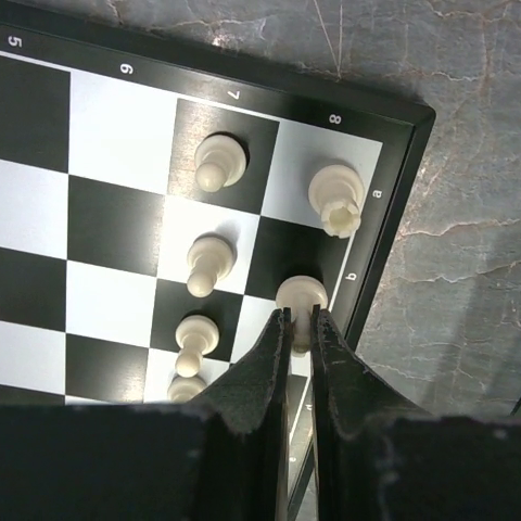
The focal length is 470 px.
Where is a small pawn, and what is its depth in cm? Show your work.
Pixel: (210, 257)
Edge pixels: (187, 284), (226, 242)
Span in pixels = √((226 − 187)² + (284 − 242)²) = 57 px
True span ≈ 2.0 cm
Distance = focal length × true span ÷ span in pixels = 470 × 2.0 ÷ 57 = 16.5 cm
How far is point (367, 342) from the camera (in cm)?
20.2
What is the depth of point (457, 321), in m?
0.20
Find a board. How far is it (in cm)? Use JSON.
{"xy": [30, 116], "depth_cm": 14.3}
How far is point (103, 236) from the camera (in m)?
0.16
